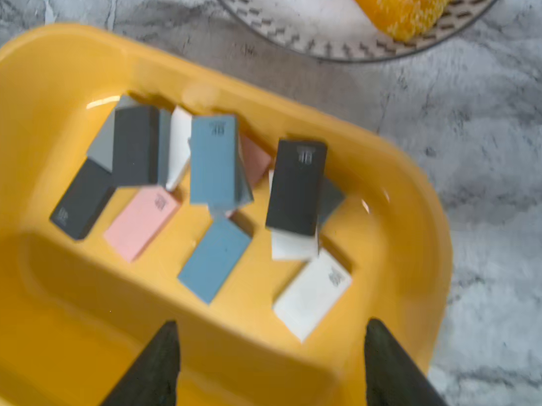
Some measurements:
**If the image were rotated 180 degrees, which side of the white eraser at pixel x=319, y=285 would the blue eraser at pixel x=224, y=244 be on, left or right?**
right

**If the white eraser at pixel x=319, y=285 and the blue eraser at pixel x=224, y=244 swapped places, would the white eraser at pixel x=319, y=285 end up farther right in the picture?**
no

